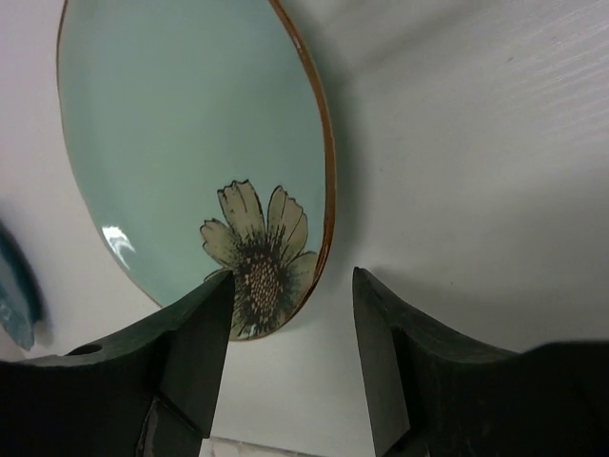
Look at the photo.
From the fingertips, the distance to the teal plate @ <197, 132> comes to 94 mm.
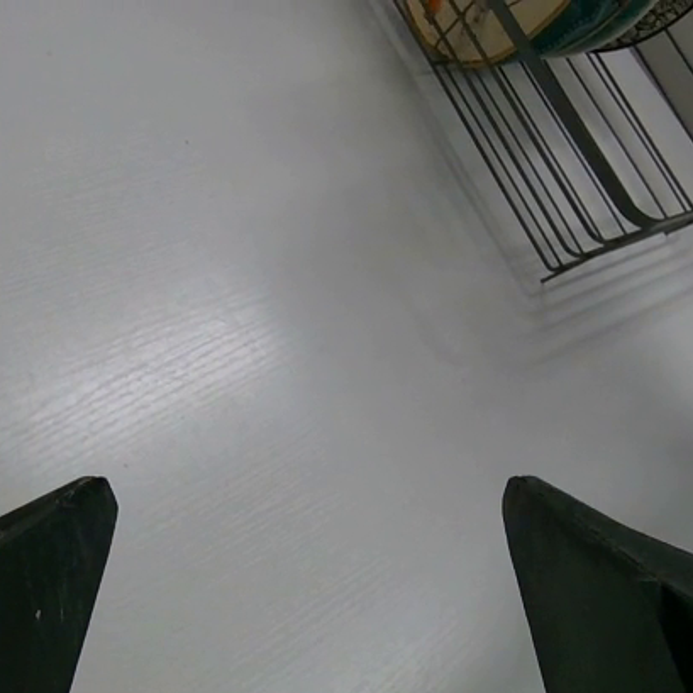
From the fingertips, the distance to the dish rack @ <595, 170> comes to 360 mm.
